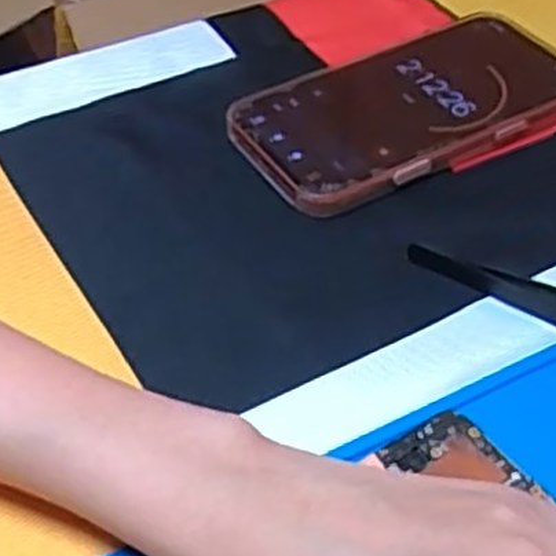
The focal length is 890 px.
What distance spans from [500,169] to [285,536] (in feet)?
0.776

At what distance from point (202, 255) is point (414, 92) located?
5.41 inches

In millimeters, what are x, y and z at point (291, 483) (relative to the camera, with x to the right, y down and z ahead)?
(4, 56, 240)

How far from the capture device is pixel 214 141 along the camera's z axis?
0.412 meters

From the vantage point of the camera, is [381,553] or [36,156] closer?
[381,553]

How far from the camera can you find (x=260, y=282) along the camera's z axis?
0.353 metres

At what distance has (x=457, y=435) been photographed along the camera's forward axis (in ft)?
0.962

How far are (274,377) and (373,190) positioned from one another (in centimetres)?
11.1

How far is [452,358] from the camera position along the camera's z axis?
0.324 m

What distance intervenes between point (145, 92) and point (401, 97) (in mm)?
127

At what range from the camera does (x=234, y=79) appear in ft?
1.514

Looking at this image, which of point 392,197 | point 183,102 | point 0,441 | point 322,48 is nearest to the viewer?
point 0,441

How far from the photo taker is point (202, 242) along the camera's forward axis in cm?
36.7

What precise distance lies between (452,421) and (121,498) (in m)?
0.117

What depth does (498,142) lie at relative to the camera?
0.412 metres

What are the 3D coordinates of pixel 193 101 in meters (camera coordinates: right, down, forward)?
(-0.042, -0.087, 0.442)

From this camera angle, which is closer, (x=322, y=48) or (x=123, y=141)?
(x=123, y=141)

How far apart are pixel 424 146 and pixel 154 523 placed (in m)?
0.225

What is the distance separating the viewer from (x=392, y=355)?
1.074ft

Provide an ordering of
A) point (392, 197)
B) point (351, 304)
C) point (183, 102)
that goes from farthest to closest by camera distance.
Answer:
1. point (183, 102)
2. point (392, 197)
3. point (351, 304)

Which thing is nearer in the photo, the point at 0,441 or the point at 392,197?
the point at 0,441

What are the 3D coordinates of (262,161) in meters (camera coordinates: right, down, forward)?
(-0.007, -0.052, 0.399)

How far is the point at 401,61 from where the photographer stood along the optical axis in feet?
1.446
